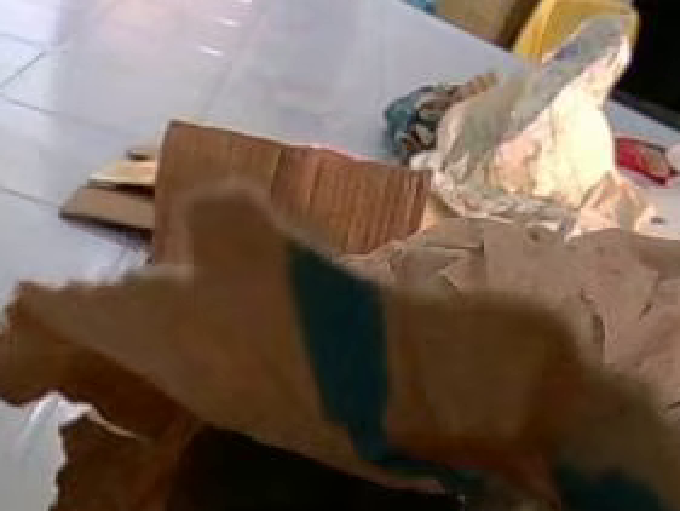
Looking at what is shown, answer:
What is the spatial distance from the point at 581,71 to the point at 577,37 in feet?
0.050

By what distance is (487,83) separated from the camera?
58.0cm

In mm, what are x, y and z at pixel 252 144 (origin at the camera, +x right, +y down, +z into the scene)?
(-35, -43, 397)

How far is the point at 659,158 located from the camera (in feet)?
2.111

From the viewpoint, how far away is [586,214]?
0.475 meters

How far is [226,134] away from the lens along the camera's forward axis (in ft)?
1.302

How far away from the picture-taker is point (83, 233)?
0.395 meters

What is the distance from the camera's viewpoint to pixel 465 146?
50.0 cm

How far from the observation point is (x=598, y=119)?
48.9 centimetres

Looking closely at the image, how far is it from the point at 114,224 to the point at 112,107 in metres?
0.171

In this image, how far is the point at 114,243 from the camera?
1.288 ft

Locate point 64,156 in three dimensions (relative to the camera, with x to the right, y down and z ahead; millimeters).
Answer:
(-132, -47, 466)

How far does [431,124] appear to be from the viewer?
55.5cm

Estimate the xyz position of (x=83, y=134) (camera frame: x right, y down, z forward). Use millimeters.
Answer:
(-131, -61, 502)
